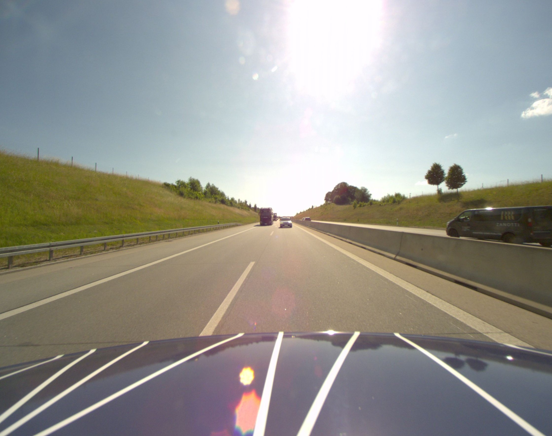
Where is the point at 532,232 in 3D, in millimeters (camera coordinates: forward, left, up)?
(9467, -11153, -646)

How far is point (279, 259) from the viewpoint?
8.96 meters

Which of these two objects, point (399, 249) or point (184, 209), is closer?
point (399, 249)

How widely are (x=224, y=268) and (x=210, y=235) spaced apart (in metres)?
16.9

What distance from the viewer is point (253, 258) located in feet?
30.4

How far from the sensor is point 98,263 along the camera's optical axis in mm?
9531

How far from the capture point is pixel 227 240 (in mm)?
17573

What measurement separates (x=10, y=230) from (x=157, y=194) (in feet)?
87.6

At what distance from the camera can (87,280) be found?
6.68m

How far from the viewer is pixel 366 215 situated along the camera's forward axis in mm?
59127

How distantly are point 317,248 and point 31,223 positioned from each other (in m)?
14.7

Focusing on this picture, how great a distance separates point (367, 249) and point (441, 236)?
10.7 m

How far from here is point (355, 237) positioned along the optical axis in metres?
12.4

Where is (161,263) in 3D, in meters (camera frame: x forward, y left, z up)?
(8.93, 4.46, -1.79)

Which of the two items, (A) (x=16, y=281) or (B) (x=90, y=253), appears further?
(B) (x=90, y=253)

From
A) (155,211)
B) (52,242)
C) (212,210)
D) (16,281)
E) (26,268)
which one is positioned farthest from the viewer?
(212,210)

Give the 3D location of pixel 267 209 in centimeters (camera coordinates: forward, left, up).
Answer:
(4700, 171, 169)

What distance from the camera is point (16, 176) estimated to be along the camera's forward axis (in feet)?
54.5

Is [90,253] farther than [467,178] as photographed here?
No

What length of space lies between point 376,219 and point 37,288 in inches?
1998

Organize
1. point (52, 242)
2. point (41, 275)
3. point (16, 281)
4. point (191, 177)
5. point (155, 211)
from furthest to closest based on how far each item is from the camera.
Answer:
point (191, 177) > point (155, 211) > point (52, 242) > point (41, 275) > point (16, 281)

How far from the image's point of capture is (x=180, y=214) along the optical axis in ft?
97.0

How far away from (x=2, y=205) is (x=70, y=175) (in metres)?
11.8
